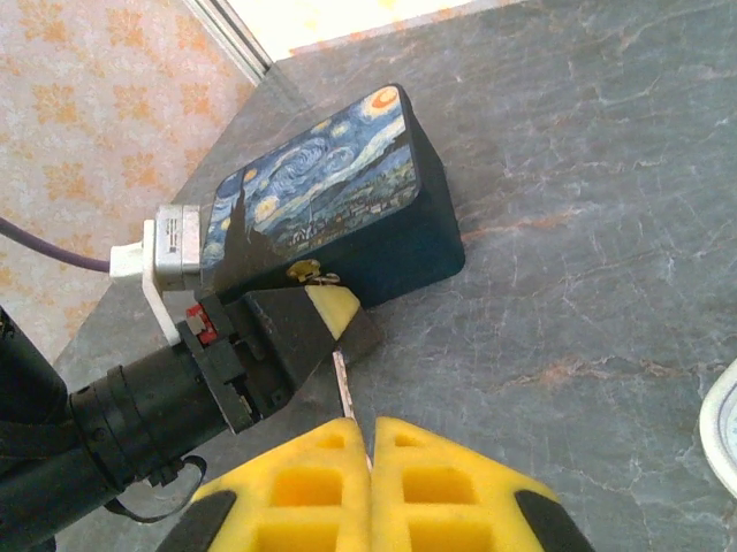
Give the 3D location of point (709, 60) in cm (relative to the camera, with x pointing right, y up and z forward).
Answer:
(21.3, 13.4, 28.3)

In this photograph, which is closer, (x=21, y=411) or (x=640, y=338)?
(x=21, y=411)

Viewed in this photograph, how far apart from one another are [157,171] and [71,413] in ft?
1.773

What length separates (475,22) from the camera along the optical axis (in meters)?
0.452

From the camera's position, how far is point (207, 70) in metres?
0.697

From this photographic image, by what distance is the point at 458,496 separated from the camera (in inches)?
2.86

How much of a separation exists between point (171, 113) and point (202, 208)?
22.2 cm

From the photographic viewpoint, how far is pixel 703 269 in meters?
0.220

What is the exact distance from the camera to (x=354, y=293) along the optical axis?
0.300 metres

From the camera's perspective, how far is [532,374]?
0.774 feet

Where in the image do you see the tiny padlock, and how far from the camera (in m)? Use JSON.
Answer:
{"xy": [308, 275], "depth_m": 0.276}

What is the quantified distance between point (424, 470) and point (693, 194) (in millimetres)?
249

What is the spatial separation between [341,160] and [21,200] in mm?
486

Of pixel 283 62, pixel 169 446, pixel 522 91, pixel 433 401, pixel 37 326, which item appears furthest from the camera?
pixel 283 62

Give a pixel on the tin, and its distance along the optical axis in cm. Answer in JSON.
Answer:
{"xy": [347, 201], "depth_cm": 26.9}

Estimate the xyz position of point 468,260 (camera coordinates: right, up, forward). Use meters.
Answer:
(0.062, 0.008, 0.297)

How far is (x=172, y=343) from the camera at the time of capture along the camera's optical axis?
23.4 centimetres

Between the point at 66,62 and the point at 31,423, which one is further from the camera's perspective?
the point at 66,62

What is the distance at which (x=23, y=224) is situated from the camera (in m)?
0.556

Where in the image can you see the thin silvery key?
(343, 385)
